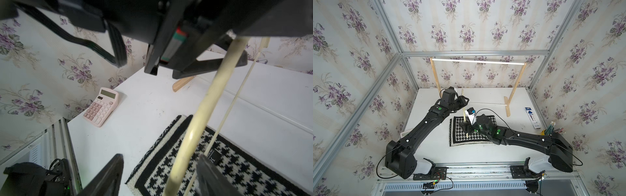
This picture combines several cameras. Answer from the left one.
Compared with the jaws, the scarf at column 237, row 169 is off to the right.
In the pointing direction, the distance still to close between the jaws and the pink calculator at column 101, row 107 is 32cm.
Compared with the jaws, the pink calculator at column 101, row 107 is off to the left.
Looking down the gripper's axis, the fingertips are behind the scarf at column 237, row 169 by 8cm.
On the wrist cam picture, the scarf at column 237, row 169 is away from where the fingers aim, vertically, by 14cm down.
